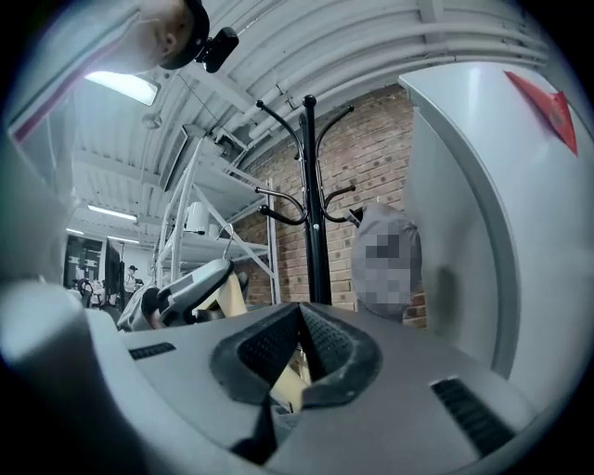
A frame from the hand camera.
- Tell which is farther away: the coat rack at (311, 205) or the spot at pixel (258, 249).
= spot at pixel (258, 249)
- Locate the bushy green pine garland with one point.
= Not in frame
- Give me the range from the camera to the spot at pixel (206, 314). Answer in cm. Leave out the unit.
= 15.7
